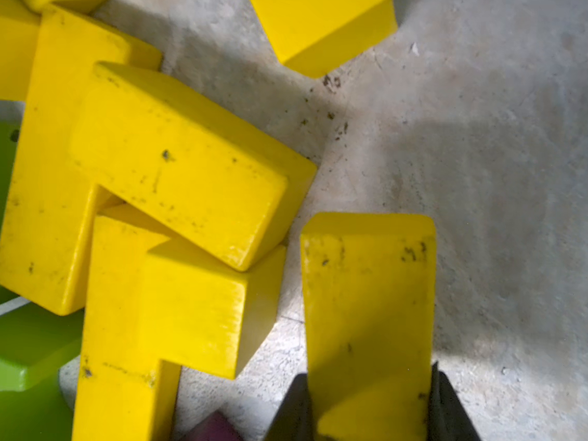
(1) Distance of point column 116, row 308 from camera < 20 cm?
Solution: Yep
(2) Quick one: point column 123, row 296 or point column 548, row 280, which is farther out from the camera?
Solution: point column 123, row 296
(3) Tell me how far it is between point column 116, row 308 and point column 288, row 254. [centimeters] Leave out the unit.
Solution: 5.9
(4) How far back from the lens is point column 369, row 241, in centimeters? Leave out the unit.
Solution: 7.1
(5) Depth reading at point column 80, row 113, in centimeters? Leave out the unit.
Solution: 11.0
(6) Need the closer of point column 288, row 254 and point column 314, row 20 to the camera.
Solution: point column 314, row 20
